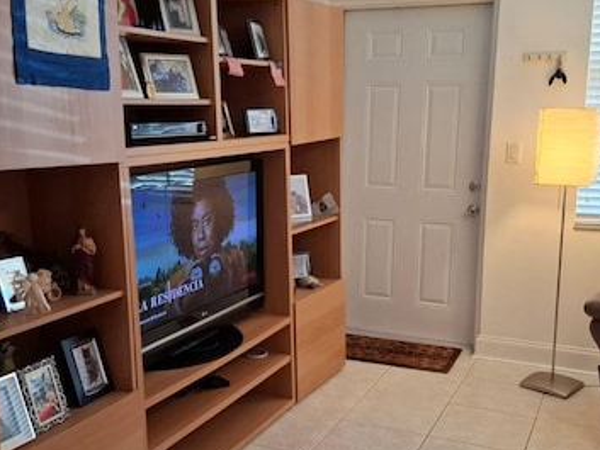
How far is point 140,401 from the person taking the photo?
2.40 meters

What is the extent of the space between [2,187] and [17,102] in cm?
52

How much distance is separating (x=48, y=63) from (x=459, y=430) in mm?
2340

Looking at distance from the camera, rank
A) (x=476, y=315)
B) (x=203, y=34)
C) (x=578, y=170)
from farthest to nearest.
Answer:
(x=476, y=315) > (x=578, y=170) > (x=203, y=34)

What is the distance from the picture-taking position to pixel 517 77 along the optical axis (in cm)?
403

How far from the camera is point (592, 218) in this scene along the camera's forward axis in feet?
13.1

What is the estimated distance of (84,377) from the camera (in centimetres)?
230

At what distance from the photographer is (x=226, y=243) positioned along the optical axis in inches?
123

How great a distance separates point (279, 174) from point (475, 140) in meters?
1.42

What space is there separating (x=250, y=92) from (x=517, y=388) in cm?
200

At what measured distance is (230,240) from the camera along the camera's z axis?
316 centimetres

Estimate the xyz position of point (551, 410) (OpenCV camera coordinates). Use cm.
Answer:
(119, 88, 356)

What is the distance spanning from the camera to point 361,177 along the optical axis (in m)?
4.55

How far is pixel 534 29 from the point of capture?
13.1ft

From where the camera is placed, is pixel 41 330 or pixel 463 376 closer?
pixel 41 330

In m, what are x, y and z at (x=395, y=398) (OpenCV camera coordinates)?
(0.47, 0.86, 3.69)

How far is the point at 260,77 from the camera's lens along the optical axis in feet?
10.9

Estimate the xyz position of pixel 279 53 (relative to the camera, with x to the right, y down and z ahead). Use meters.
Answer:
(-0.09, -0.74, 3.30)

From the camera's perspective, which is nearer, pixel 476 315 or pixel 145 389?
pixel 145 389

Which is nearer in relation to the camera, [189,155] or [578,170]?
[189,155]

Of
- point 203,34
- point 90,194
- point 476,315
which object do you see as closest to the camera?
point 90,194

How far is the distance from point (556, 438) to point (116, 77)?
237 cm

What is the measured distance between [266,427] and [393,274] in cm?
157
